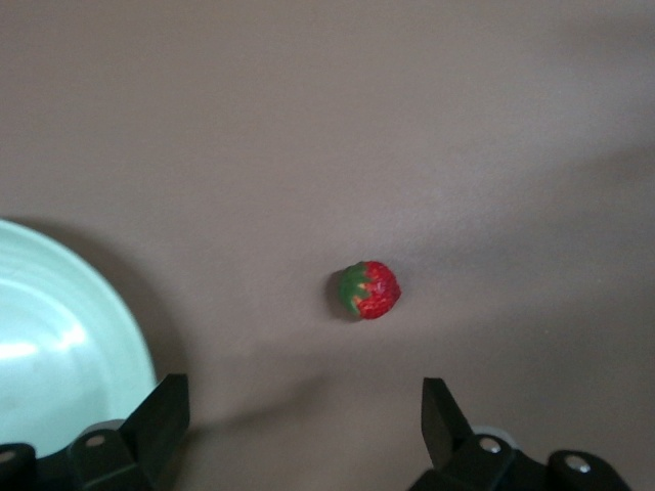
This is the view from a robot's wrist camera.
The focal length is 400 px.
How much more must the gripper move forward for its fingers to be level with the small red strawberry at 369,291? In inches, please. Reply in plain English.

Looking down the gripper's axis, the fingertips are behind the small red strawberry at 369,291 by 1.9 in.

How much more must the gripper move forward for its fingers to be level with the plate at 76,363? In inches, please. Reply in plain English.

Looking down the gripper's axis, the fingertips are behind the plate at 76,363 by 1.4 in.

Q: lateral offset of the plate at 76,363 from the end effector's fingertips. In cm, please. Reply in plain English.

The side-to-side move that centers the gripper on the plate at 76,363 is 11.8 cm to the left.

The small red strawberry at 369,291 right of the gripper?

yes

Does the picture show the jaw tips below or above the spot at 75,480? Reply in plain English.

The jaw tips appear above the spot at 75,480 in the picture.

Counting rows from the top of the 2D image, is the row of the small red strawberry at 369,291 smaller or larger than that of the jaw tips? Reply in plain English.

The row number is smaller for the small red strawberry at 369,291.

